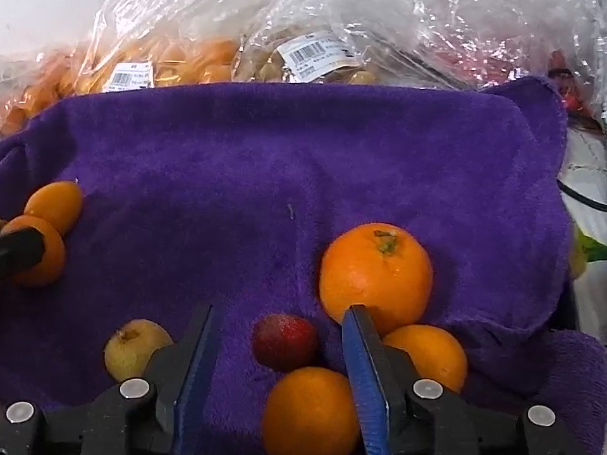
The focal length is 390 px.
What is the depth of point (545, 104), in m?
0.18
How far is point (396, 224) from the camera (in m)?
0.18
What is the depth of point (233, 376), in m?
0.14
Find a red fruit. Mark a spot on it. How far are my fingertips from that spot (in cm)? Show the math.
Where the fingertips would meet: at (284, 322), depth ≈ 12.9 cm
Red fruit: at (285, 341), depth ≈ 13.2 cm
Forward = object depth − fingertip depth = 13.2 − 12.9 = 0.3 cm
Right of the fingertips ≈ 0.0 cm
Down from the fingertips ≈ 0.8 cm
Total distance = √(forward² + right² + down²) = √(0.3² + 0.0² + 0.8²) = 0.9 cm
